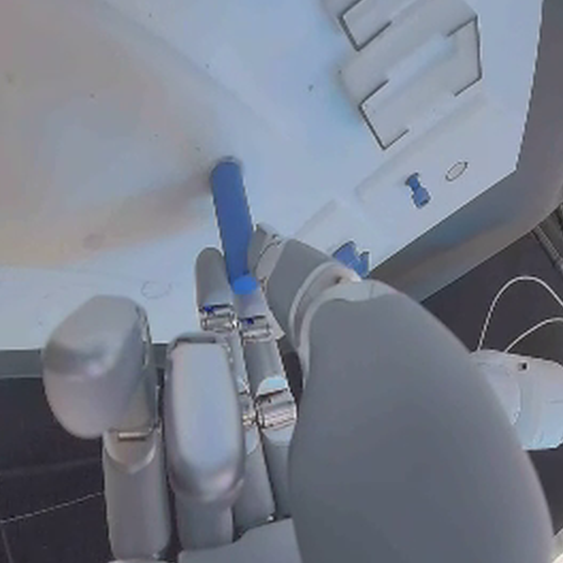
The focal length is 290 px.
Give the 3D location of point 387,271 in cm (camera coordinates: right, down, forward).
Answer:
(15.4, -1.4, 41.1)

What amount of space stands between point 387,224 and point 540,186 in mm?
314

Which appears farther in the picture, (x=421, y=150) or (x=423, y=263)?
(x=423, y=263)

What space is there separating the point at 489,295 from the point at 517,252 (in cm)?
12.0

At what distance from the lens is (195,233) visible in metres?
0.188

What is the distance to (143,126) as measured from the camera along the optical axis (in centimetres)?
11.9

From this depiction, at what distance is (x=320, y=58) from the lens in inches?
4.83

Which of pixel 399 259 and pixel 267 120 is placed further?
pixel 399 259

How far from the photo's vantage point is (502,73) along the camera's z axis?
0.146 metres

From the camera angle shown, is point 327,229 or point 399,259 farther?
point 399,259

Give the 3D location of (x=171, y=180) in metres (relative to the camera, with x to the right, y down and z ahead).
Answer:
(-0.058, -0.044, 0.148)

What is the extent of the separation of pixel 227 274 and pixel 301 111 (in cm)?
7.7

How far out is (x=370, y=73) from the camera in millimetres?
119

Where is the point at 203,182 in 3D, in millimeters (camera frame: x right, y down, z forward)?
(-44, -45, 159)

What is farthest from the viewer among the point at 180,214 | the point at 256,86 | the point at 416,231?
the point at 416,231

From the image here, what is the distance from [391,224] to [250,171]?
0.546ft

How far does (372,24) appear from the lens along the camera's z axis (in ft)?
0.333

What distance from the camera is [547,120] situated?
0.659 ft

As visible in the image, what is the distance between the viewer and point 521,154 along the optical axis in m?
0.242

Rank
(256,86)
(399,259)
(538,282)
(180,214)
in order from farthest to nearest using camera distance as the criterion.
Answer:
(538,282), (399,259), (180,214), (256,86)

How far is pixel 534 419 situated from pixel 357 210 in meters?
0.325

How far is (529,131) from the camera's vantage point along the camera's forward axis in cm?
21.1

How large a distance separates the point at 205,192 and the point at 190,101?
0.052 meters
